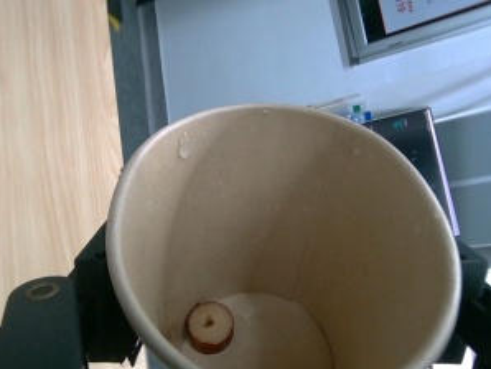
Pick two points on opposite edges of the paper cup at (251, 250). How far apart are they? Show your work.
Actual size ≈ 6.9 cm
Endpoints: (107, 250), (457, 250)
Size in the image = 457 − 107 = 350 px
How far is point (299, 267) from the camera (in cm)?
13.6
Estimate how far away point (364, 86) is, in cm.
133.4
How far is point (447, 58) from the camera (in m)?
1.229
